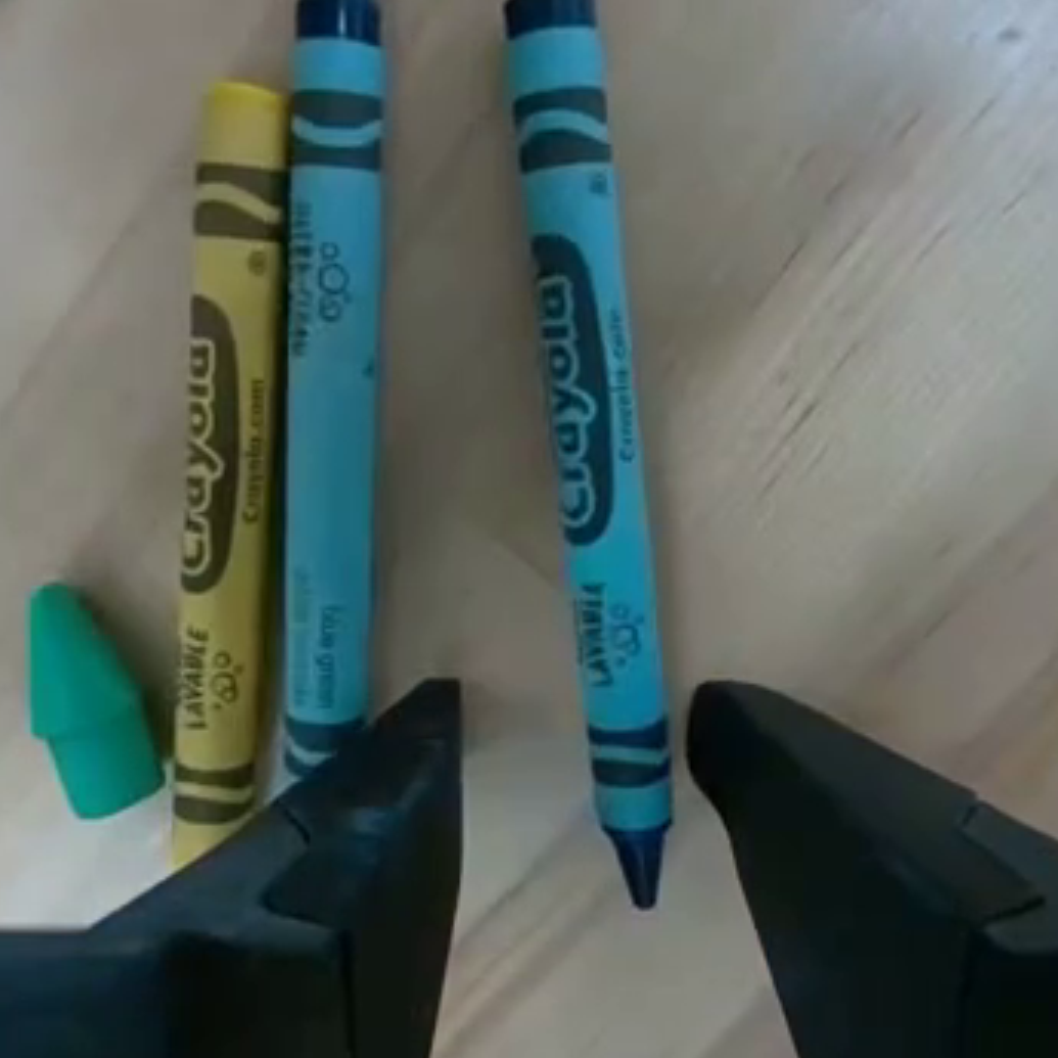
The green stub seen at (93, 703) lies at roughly 103 millimetres from the camera.
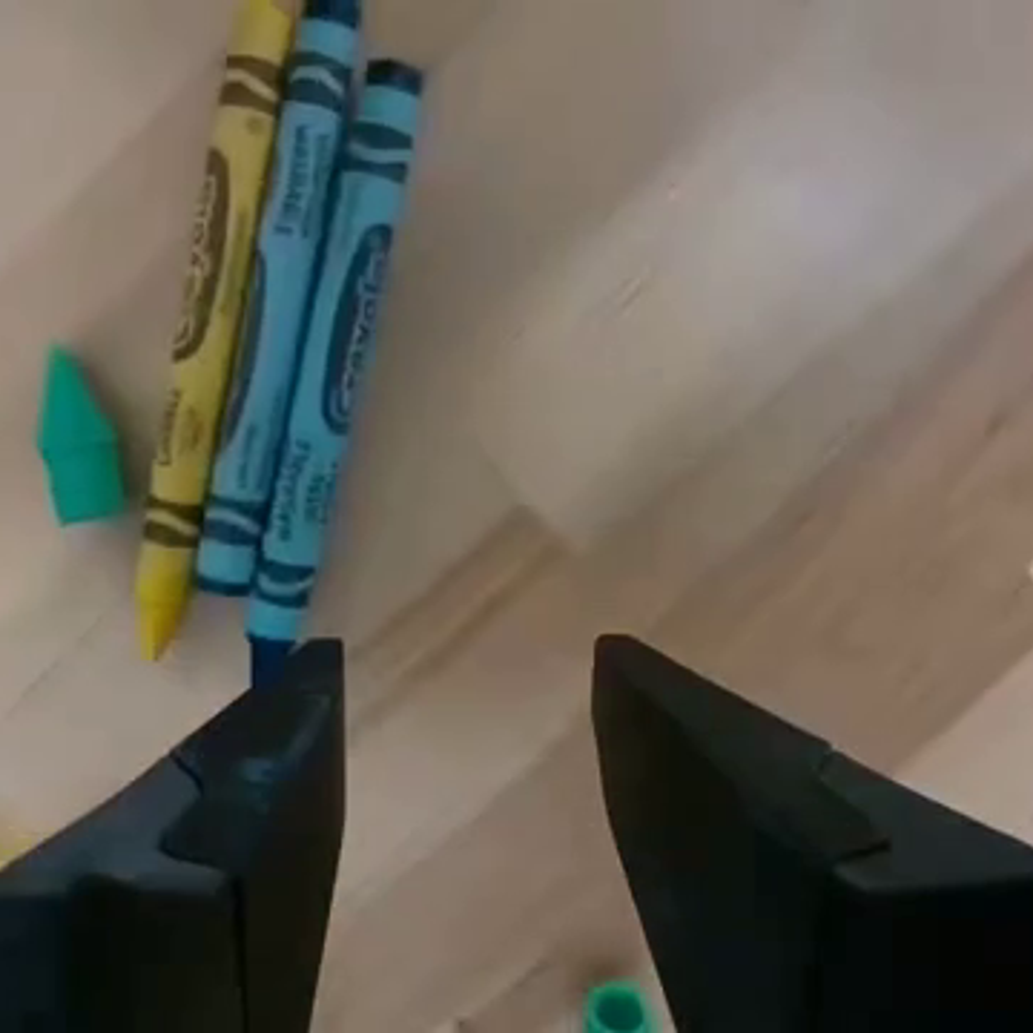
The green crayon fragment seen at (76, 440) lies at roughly 133 millimetres from the camera.
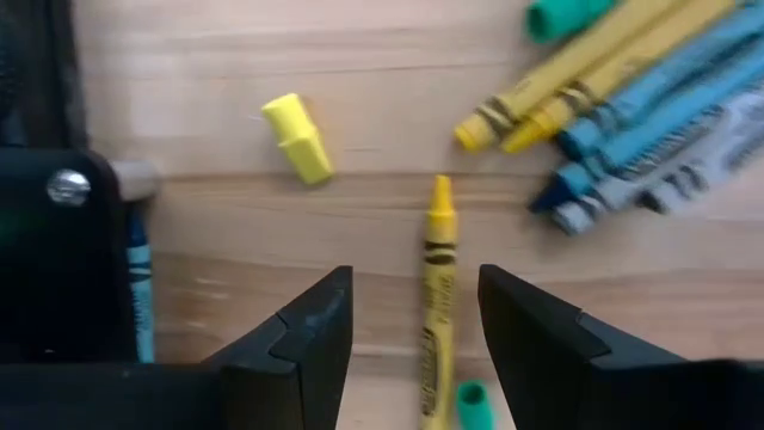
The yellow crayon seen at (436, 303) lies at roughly 111 millimetres from the camera.
